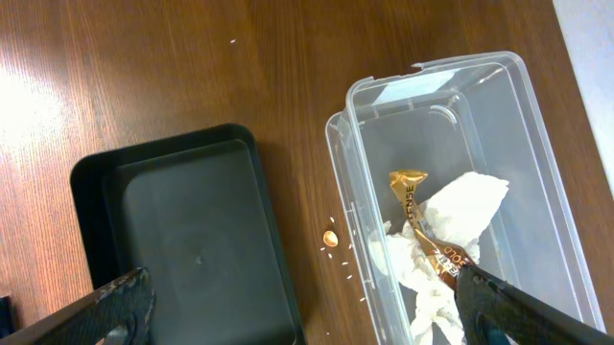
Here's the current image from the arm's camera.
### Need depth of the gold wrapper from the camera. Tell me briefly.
Around 33.6 cm.

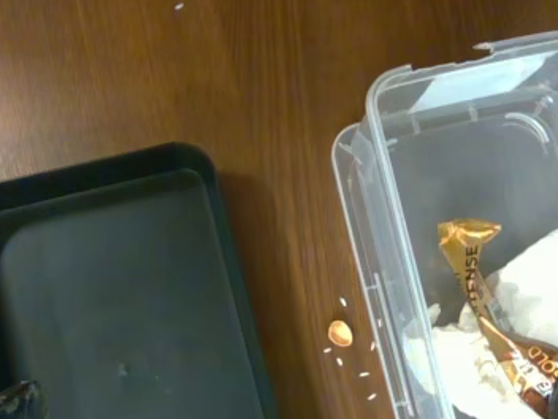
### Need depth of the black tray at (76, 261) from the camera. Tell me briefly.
Around 35.3 cm.

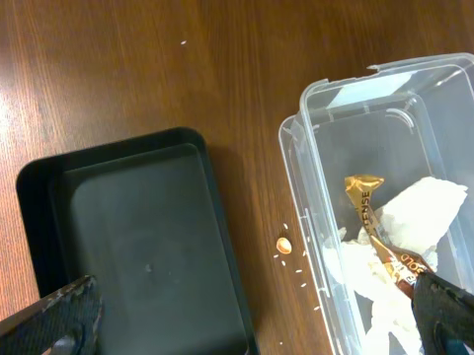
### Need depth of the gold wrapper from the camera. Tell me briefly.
Around 33.5 cm.

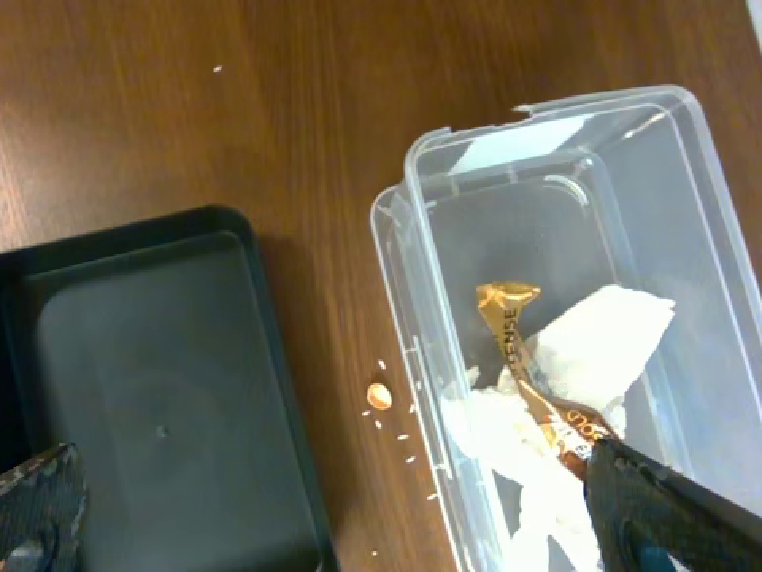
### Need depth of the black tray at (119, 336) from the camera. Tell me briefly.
Around 35.2 cm.

